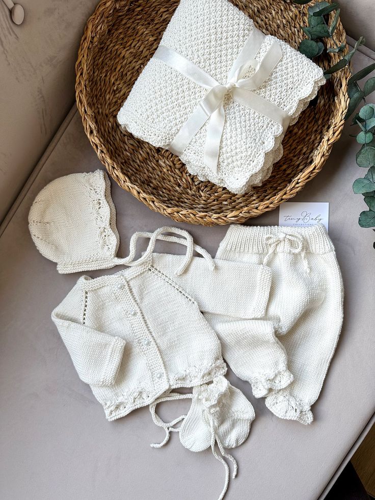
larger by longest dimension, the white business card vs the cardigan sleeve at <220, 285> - the cardigan sleeve
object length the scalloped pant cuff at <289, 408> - 3 inches
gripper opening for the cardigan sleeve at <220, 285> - 4 inches
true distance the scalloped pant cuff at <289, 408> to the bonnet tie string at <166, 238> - 14 inches
